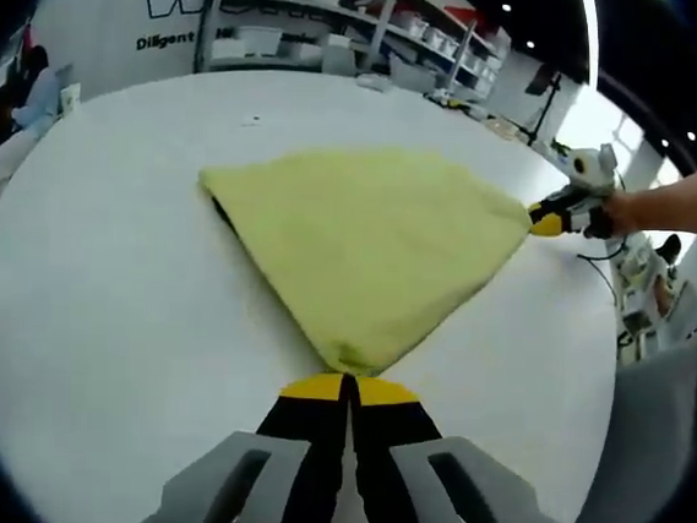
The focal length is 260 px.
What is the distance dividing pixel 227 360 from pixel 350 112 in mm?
503

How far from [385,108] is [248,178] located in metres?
0.53

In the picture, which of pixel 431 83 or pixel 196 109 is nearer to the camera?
pixel 196 109

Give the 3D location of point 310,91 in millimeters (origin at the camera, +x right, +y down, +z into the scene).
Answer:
(-96, -424, 544)

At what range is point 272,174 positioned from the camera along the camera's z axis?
0.721ft

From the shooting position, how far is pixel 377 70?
7.026ft

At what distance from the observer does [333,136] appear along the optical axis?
337mm

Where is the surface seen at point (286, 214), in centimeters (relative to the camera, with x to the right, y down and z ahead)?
(-4.5, -3.3, 18.1)

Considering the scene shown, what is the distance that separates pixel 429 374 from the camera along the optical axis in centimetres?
13.7

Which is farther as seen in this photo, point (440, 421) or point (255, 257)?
point (255, 257)

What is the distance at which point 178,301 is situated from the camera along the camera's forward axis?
125 millimetres

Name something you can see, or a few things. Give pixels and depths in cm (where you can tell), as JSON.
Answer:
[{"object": "round white bench", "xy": [88, 284]}, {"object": "yellow garment", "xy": [364, 241], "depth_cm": 18.1}]

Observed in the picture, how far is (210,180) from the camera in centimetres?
19.6

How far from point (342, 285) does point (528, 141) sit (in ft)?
7.68

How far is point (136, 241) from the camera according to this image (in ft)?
0.46

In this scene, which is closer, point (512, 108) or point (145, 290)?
point (145, 290)

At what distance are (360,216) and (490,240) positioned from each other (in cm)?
15.3

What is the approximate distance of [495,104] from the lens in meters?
3.86
